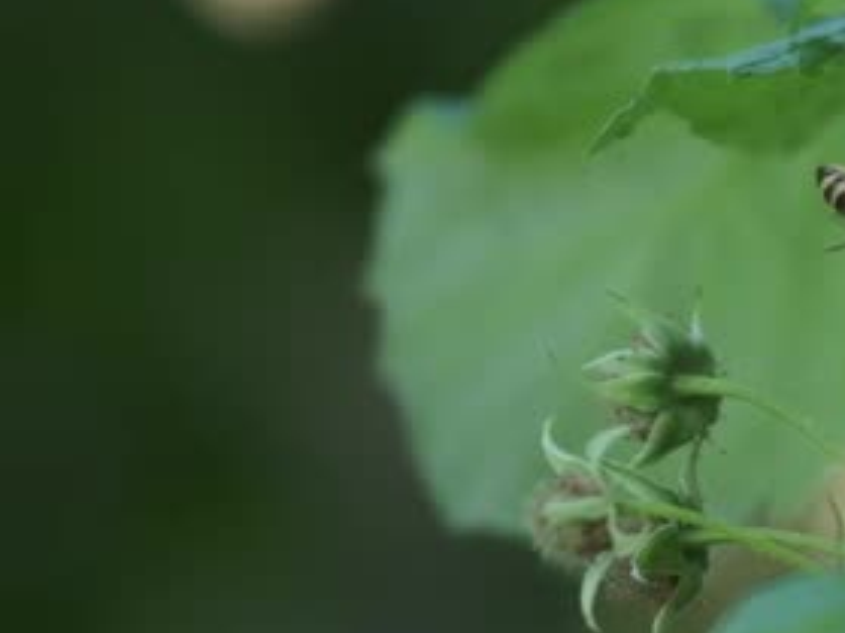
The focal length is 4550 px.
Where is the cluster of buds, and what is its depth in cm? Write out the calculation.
Pixel: (616, 486)
Endpoints: (598, 628), (661, 319)
Apparent span = √((661 - 598)² + (628 - 319)²) = 315 px
Physical span ≈ 2.6 cm
Depth = focal length × physical span / apparent span = 4550 × 2.6 / 315 = 37.6 cm
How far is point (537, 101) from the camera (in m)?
0.538
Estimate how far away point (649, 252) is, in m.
0.510
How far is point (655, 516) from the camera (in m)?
0.374
